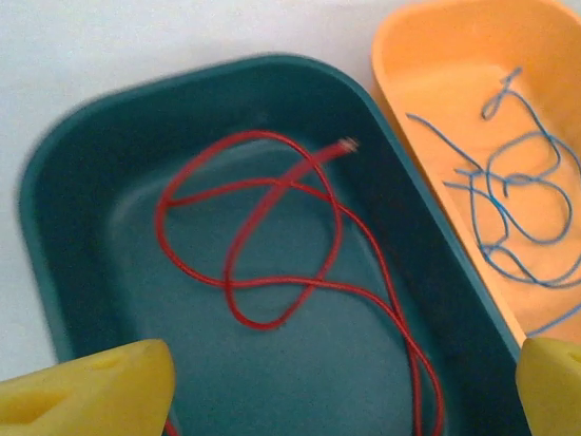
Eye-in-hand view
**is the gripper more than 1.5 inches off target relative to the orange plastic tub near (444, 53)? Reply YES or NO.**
YES

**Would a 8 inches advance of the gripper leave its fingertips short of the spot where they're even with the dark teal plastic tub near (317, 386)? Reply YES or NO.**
NO

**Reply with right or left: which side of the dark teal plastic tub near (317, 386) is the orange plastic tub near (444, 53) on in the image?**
right

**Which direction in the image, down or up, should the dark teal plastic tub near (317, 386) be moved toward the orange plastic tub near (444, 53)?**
up

